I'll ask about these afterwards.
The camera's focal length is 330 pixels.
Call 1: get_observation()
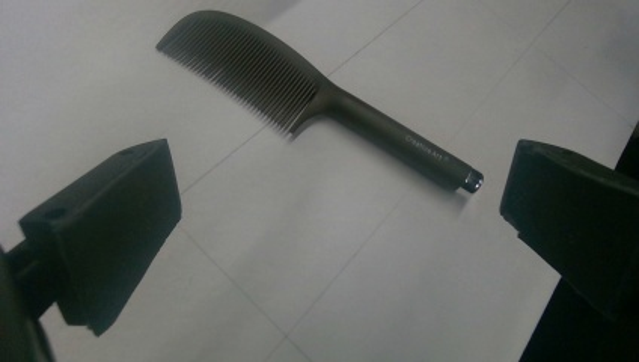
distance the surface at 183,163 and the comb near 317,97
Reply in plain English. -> It comes to 0.090 meters.
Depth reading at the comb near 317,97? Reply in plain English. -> I'd say 0.206 meters.
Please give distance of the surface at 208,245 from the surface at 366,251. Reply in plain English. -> Roughly 0.088 meters.
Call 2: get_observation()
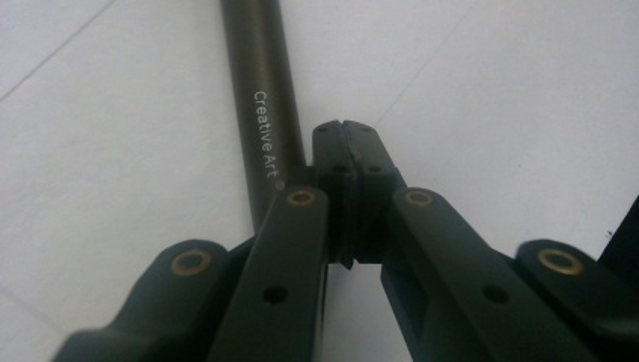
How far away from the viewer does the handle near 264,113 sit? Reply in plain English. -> It's roughly 0.093 meters from the lens.
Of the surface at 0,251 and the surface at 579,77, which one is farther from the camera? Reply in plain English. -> I think the surface at 579,77.
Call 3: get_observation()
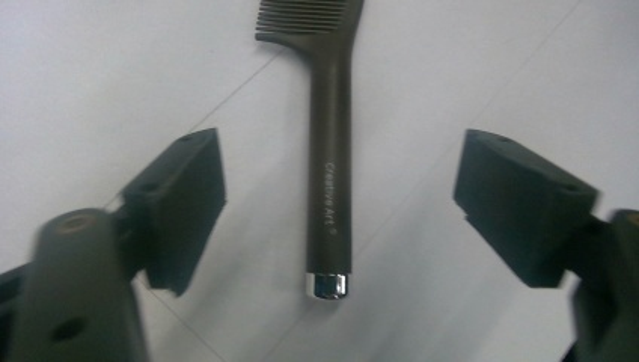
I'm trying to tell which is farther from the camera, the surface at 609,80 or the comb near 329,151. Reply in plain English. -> The surface at 609,80 is deeper.
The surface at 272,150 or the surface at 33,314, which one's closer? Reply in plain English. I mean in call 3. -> That would be the surface at 33,314.
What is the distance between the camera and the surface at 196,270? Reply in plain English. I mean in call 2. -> 0.060 meters or so.
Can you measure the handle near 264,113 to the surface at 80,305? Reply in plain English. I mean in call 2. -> approx 0.082 meters
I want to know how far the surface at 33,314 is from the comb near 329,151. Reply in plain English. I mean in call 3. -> They're about 0.103 meters apart.
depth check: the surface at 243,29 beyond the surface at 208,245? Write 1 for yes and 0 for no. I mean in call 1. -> 1
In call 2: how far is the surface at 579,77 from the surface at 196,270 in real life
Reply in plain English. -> roughly 0.169 meters
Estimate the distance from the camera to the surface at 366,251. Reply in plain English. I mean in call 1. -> The depth is 0.190 meters.
